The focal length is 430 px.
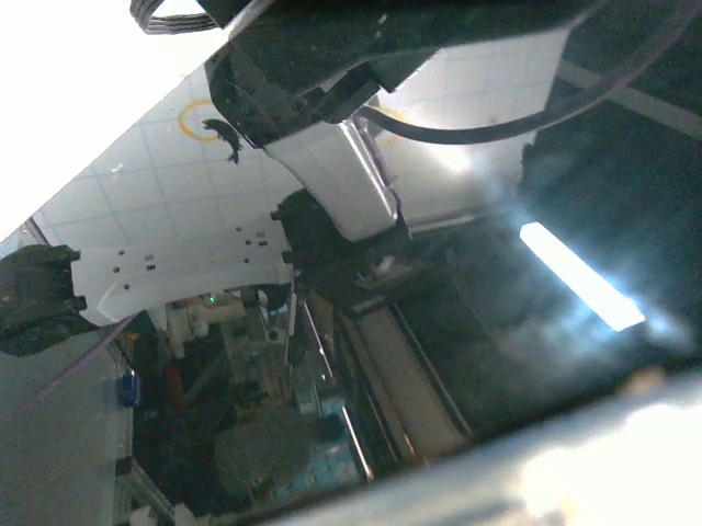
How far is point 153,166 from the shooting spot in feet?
1.710
